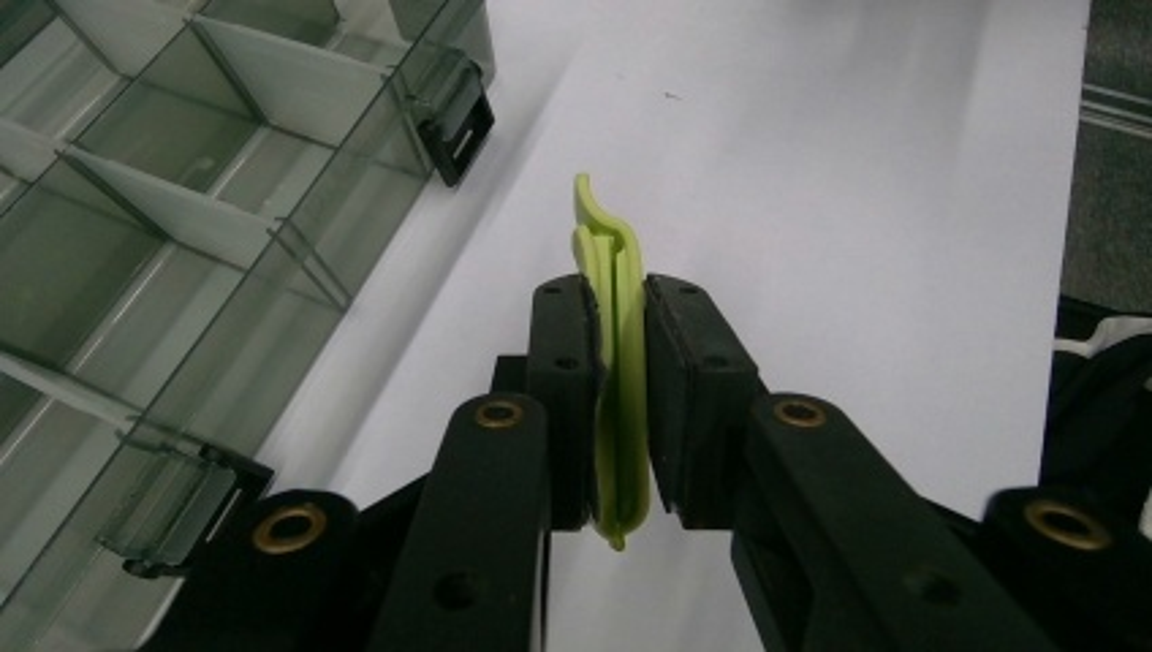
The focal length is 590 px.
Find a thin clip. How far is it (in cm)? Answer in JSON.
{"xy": [618, 368], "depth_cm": 9.4}
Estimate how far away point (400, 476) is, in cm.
14.6
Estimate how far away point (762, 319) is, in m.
0.160
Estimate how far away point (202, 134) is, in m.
0.174
